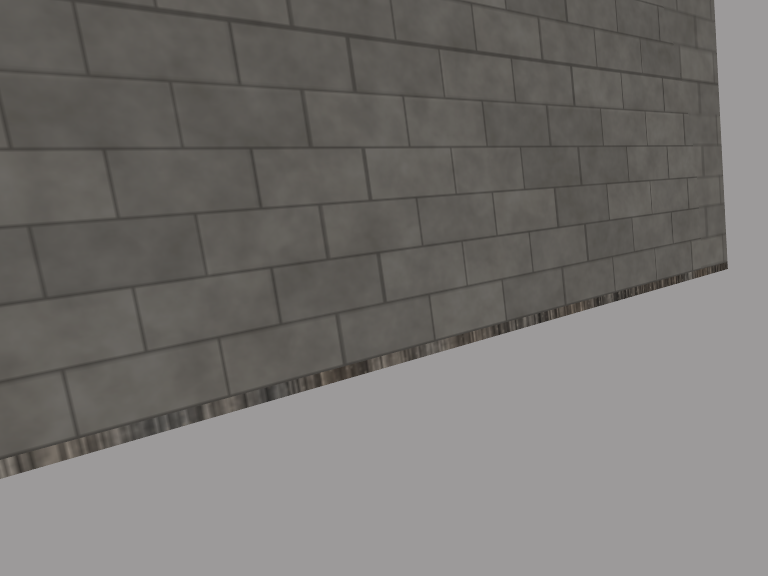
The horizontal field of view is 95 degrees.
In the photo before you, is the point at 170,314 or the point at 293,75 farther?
the point at 293,75

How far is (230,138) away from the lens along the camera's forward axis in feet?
3.748

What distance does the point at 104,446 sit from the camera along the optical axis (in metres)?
1.025

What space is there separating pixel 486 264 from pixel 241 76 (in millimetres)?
1177

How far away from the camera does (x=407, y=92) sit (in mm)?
1405

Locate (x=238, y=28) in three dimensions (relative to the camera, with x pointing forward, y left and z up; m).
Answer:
(1.144, 0.470, 0.838)

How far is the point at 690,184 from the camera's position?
2267mm

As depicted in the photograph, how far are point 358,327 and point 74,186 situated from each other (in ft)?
3.104

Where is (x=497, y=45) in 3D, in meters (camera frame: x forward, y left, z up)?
(1.587, -0.508, 1.086)

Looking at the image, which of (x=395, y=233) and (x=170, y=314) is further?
(x=395, y=233)

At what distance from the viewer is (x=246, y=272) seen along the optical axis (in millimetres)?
1173

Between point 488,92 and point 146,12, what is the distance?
4.195ft

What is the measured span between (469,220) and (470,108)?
19.00 inches

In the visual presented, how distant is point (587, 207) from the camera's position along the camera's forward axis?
186.4cm

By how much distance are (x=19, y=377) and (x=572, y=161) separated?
2294 millimetres

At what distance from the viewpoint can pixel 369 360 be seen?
4.482ft

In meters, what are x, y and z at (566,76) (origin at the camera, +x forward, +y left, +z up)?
(1.774, -0.914, 1.059)

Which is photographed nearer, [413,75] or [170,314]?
[170,314]

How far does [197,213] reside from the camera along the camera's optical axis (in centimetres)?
110.9

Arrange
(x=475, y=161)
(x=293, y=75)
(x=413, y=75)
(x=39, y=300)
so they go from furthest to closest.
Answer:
(x=475, y=161) → (x=413, y=75) → (x=293, y=75) → (x=39, y=300)

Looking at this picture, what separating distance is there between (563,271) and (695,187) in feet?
4.374

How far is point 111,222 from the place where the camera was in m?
1.018

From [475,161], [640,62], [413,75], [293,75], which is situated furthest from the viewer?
[640,62]
